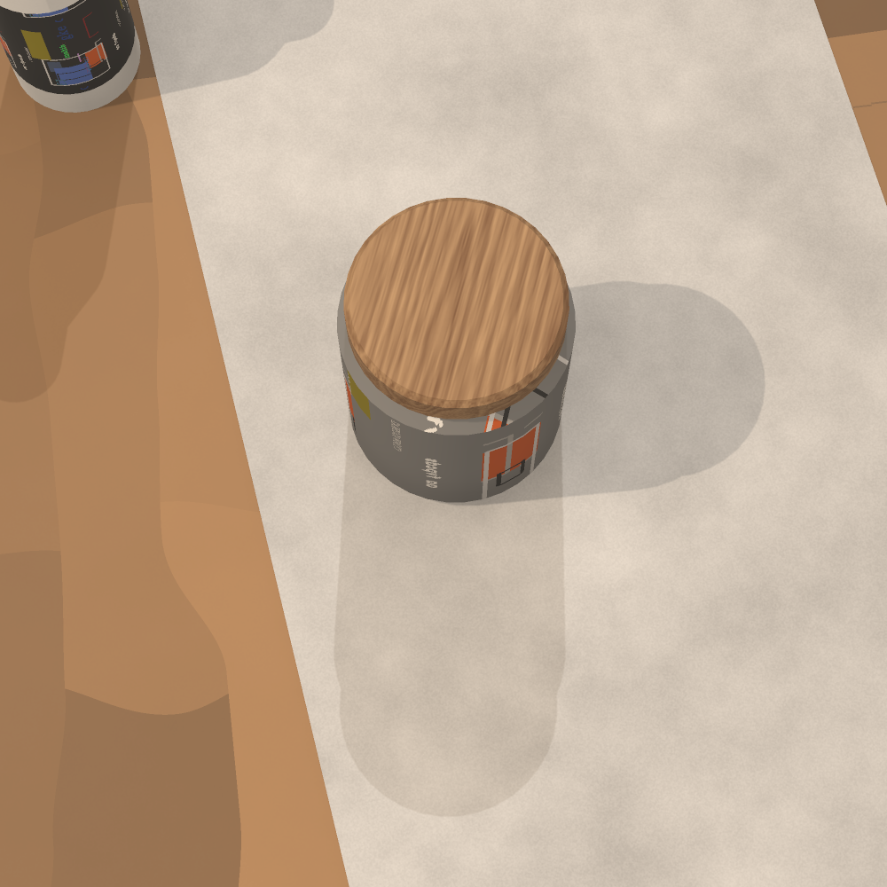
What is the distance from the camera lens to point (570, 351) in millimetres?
638

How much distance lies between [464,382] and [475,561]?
0.359 feet

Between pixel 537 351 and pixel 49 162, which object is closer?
pixel 537 351

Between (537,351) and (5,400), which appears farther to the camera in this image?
(5,400)

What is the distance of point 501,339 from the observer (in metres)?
0.619

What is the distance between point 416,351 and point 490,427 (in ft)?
0.116

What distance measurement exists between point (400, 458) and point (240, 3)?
0.213 meters

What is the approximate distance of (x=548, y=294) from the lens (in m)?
0.623

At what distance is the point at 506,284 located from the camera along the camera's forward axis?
62.4cm

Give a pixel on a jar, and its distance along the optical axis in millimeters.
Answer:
[456,348], 618 millimeters

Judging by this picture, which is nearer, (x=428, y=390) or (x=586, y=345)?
(x=428, y=390)

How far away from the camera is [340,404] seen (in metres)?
0.723

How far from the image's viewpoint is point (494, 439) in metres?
0.641

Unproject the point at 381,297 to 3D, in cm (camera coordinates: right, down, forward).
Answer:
(-1.9, -4.6, 62.3)

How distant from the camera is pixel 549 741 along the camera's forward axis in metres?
0.686

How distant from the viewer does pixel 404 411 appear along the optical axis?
63.0 centimetres

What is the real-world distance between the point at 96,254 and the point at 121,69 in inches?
2.80

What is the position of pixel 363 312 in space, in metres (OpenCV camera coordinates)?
(-0.025, -0.041, 0.621)
